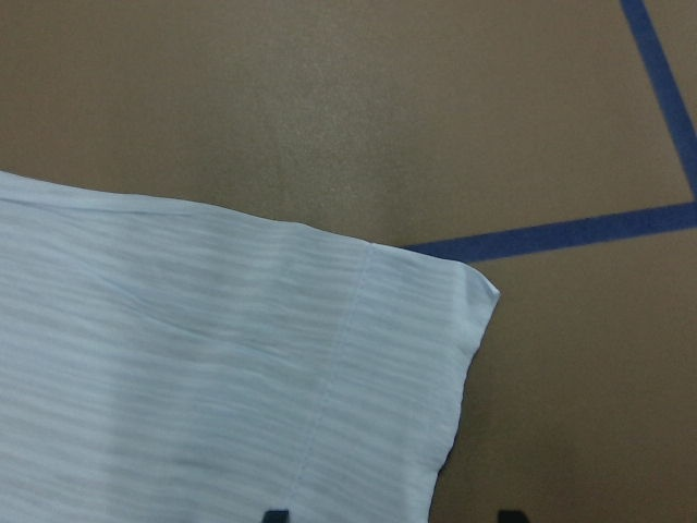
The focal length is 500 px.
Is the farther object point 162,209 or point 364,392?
point 162,209

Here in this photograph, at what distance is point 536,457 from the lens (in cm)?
16.5

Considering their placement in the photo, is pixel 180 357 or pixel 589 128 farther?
pixel 589 128

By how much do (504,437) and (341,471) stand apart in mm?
55

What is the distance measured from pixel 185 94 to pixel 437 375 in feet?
0.488

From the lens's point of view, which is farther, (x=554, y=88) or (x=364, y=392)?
(x=554, y=88)

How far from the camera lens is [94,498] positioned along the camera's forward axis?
0.529 ft

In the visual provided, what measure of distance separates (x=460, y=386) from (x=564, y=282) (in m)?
0.054

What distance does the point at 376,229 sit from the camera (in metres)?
0.188

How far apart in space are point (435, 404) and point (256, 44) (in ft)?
0.531

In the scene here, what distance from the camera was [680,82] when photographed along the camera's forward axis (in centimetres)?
20.4

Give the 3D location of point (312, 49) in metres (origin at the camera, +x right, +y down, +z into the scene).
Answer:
(-0.016, -0.089, 0.212)

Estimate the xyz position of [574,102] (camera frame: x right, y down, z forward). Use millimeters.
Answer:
(90, -63, 202)

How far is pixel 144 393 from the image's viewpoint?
170 mm

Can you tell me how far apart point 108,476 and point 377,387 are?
0.092m

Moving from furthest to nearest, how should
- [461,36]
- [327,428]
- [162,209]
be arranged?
[461,36]
[162,209]
[327,428]

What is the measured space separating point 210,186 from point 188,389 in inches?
2.98

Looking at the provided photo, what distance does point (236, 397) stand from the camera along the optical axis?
0.169 m

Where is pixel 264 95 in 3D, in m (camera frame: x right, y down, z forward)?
(-0.035, -0.067, 0.206)

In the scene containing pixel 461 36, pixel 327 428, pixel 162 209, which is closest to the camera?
pixel 327 428

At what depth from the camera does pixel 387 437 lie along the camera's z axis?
0.163 metres

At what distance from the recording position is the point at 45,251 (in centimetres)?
18.7

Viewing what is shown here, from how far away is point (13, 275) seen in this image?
0.604 feet
